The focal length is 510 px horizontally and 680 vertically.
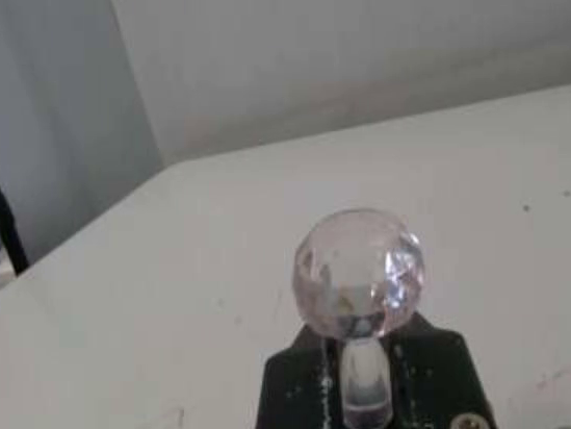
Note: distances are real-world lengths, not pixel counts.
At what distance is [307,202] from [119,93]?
1.220 ft

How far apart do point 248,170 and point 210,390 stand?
0.895 ft

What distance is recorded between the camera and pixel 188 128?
601mm

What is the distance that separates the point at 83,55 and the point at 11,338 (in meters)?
0.372

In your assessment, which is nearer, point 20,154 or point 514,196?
point 514,196

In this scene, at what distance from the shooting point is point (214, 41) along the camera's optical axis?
0.535m

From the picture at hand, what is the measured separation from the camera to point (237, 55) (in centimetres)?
52.5

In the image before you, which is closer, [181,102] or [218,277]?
[218,277]

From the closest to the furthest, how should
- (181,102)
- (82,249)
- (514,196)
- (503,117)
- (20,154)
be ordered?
1. (514,196)
2. (503,117)
3. (82,249)
4. (181,102)
5. (20,154)

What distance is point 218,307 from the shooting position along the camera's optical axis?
292mm

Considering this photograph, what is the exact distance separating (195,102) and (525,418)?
481 mm

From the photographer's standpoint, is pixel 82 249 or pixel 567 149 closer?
pixel 567 149

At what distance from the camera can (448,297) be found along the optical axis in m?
0.220

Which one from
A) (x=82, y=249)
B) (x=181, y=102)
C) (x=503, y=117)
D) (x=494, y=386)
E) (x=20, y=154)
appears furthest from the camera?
(x=20, y=154)

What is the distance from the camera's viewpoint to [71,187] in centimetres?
77.6

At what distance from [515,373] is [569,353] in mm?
20

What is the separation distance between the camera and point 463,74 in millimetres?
404

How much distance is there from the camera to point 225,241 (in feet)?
1.190

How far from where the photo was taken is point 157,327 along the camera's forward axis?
11.73 inches

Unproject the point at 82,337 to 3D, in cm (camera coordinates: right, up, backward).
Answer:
(-12.5, -5.8, -32.3)

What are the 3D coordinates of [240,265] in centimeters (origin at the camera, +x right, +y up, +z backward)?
(-2.8, -2.4, -32.4)

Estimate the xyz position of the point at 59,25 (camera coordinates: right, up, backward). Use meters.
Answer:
(-0.279, 0.175, -0.668)

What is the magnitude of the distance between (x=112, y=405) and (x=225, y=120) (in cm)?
34.4
